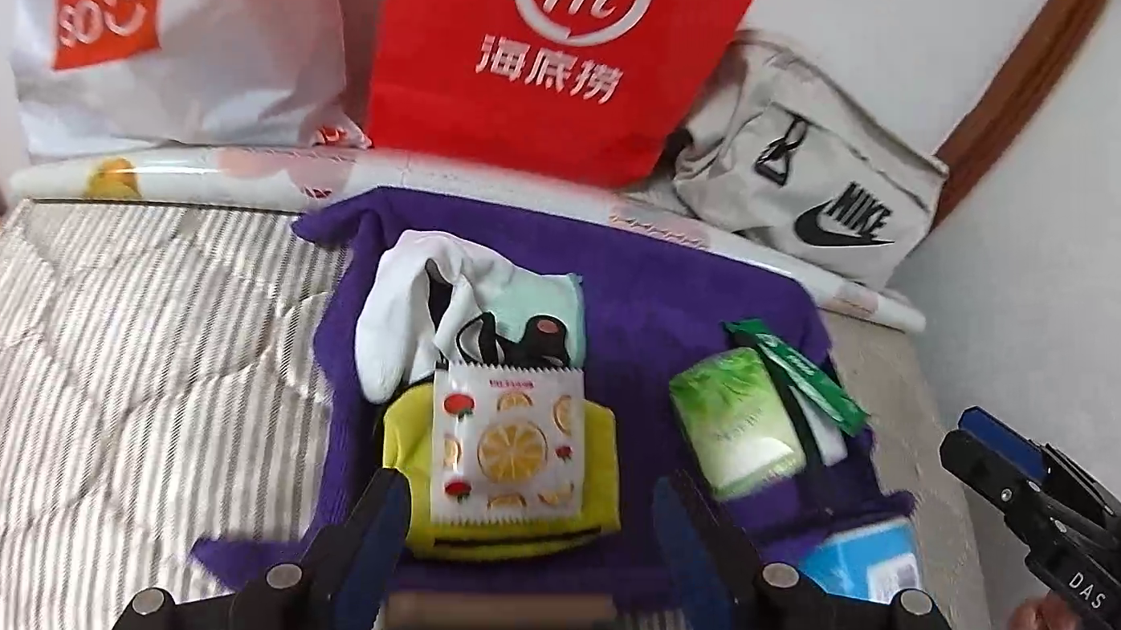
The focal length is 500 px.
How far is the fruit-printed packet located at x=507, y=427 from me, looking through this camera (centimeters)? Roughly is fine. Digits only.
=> 19
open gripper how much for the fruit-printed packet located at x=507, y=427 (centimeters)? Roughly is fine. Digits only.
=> 6
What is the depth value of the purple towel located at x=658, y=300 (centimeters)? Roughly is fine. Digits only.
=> 32
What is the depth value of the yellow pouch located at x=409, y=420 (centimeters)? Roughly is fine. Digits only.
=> 19
